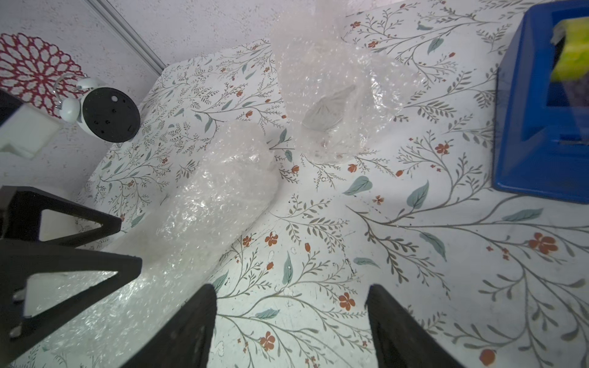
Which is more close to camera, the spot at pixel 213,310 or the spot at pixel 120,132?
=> the spot at pixel 213,310
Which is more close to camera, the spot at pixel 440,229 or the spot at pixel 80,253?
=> the spot at pixel 80,253
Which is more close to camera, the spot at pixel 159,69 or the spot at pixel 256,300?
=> the spot at pixel 256,300
